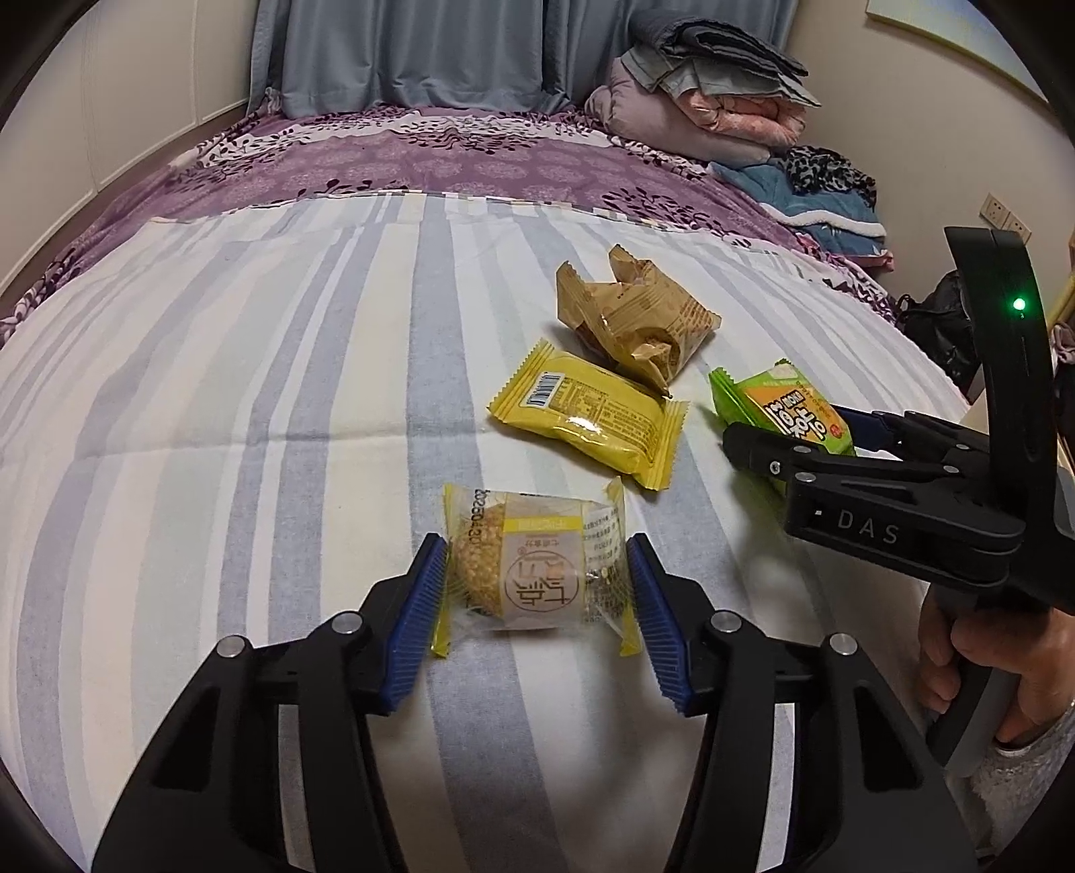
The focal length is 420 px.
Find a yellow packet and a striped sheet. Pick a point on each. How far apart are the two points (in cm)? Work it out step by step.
Yellow packet: at (557, 395), depth ≈ 16.7 cm
Striped sheet: at (240, 414), depth ≈ 14.7 cm
Gap across the image ≈ 13.7 cm
Depth gap = 16.7 − 14.7 = 2.0 cm
Distance = √(gap across the image² + depth gap²) = √(13.7² + 2.0²) = 13.8 cm
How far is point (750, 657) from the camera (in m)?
0.06
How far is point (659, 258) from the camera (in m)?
0.33
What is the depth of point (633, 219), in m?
0.57
